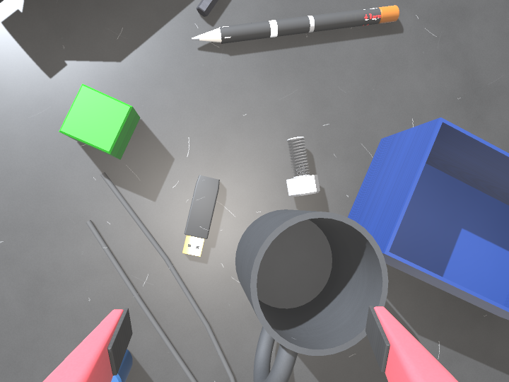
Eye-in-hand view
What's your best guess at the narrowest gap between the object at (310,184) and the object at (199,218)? 4.4 cm
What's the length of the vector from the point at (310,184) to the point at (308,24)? 10.9 cm
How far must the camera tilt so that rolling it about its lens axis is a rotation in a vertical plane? 82°
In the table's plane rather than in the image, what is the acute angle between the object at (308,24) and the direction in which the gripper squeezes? 11°
